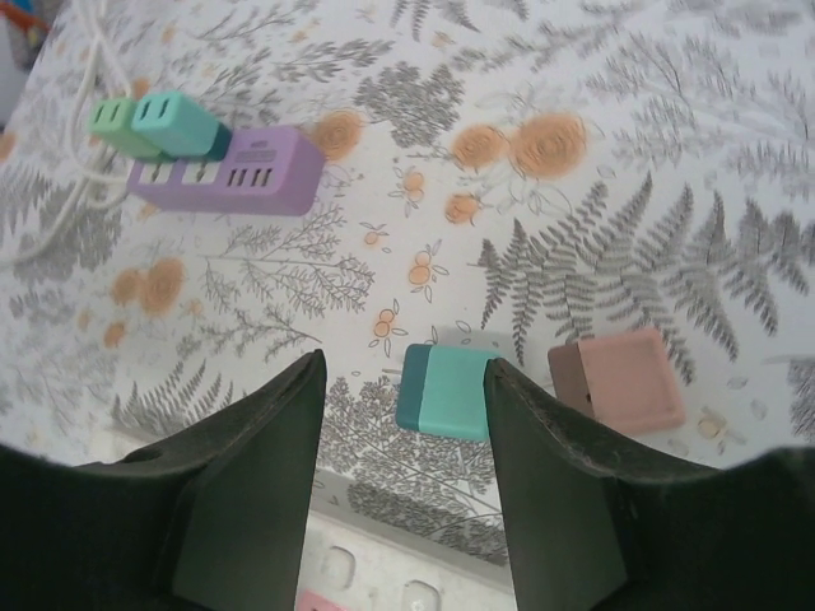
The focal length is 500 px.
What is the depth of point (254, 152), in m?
0.33
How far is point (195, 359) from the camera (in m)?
0.34
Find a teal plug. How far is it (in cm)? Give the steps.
Location: (439, 401)
Edges: (441, 435), (451, 348)
Size in the image = sqrt((451 - 441)^2 + (435 - 348)^2) = 88 px
Physical size ≈ 4.0 cm
Distance = focal length * physical size / size in the image = 500 * 4.0 / 88 = 22.7 cm
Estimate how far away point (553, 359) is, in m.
0.21
